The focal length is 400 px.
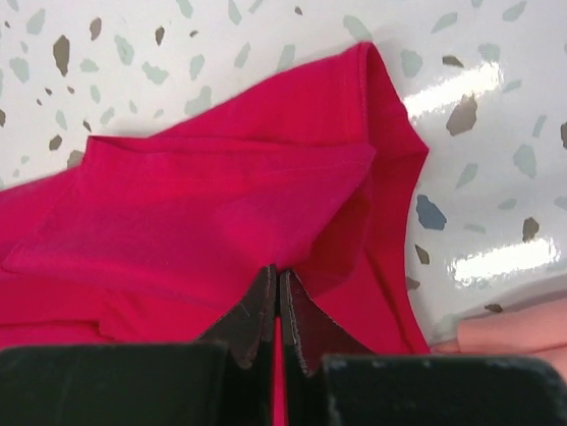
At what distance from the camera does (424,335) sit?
22.7 centimetres

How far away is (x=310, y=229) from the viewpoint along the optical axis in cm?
18.2

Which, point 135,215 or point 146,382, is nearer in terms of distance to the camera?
point 146,382

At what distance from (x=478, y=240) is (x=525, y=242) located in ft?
0.073

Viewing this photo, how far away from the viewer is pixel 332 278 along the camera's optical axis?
0.200 m

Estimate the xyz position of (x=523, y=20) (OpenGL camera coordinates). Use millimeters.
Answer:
(114, 91, -192)

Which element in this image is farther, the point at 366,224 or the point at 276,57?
the point at 276,57

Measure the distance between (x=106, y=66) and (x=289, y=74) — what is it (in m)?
0.128

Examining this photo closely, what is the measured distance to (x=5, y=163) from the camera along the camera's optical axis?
11.83 inches

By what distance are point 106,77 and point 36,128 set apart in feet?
0.236

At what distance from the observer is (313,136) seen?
0.220 metres

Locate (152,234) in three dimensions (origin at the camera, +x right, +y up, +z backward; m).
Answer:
(-0.078, -0.013, -0.236)

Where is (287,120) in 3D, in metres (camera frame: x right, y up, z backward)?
(0.002, 0.051, -0.223)

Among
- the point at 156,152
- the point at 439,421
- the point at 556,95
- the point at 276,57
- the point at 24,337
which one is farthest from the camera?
the point at 24,337

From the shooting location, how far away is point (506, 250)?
208mm

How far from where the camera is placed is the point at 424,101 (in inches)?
8.25

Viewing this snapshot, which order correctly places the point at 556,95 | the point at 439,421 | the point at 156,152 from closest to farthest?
the point at 439,421 → the point at 556,95 → the point at 156,152

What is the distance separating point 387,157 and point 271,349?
0.153 meters

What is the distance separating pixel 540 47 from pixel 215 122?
0.170 metres

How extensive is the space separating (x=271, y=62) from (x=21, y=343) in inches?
10.85

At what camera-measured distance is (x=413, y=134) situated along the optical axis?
20.9 centimetres

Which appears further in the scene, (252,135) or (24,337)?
(24,337)

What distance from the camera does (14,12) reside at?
277 mm
